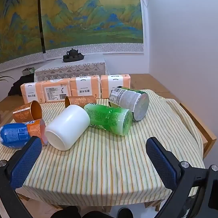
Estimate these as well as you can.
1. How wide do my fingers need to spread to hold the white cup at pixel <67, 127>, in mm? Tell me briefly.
About 69 mm.
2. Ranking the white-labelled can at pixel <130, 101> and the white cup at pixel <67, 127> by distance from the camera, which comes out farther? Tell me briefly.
The white-labelled can is further.
